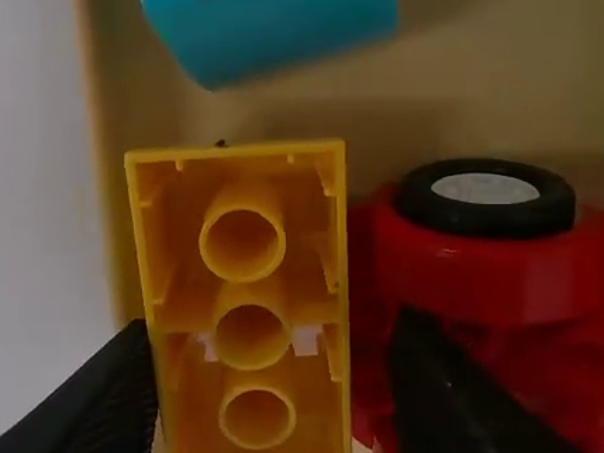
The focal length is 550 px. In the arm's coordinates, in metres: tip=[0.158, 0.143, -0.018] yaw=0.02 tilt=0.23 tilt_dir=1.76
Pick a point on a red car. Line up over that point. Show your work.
Red car: pixel (517, 291)
Going straight down, the gripper lands at: (278, 346)
Error right in the picture ≈ 0.033 m
Error up in the picture ≈ 0.018 m
Picture right, in the arm's axes = (cos(yaw), sin(yaw)) = (cos(0.02), sin(0.02)) = (1.000, 0.020)
Picture up, in the arm's axes = (-sin(yaw), cos(yaw)) = (-0.020, 1.000)
Move = error right × picture right + error up × picture up = 0.033 × (1.000, 0.020) + 0.018 × (-0.020, 1.000) = (0.033, 0.019) m
Target = tip + move = (0.158, 0.143) + (0.033, 0.019) = (0.191, 0.162) m
Distance to move = √(0.033² + 0.019²) = 0.038 m
Lined up already (within 0.02 m)? 0.038 ≥ 0.02, so no
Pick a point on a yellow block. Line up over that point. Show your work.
Yellow block: pixel (292, 297)
Going straight down, the gripper lands at: (278, 346)
Error right in the picture ≈ 0.002 m
Error up in the picture ≈ 0.014 m
Picture right, in the arm's axes = (cos(yaw), sin(yaw)) = (cos(0.02), sin(0.02)) = (1.000, 0.020)
Picture up, in the arm's axes = (-sin(yaw), cos(yaw)) = (-0.020, 1.000)
Move = error right × picture right + error up × picture up = 0.002 × (1.000, 0.020) + 0.014 × (-0.020, 1.000) = (0.002, 0.014) m
Target = tip + move = (0.158, 0.143) + (0.002, 0.014) = (0.160, 0.157) m
Distance to move = √(0.002² + 0.014²) = 0.014 m
Lined up already (within 0.02 m)? 0.014 < 0.02, so yes
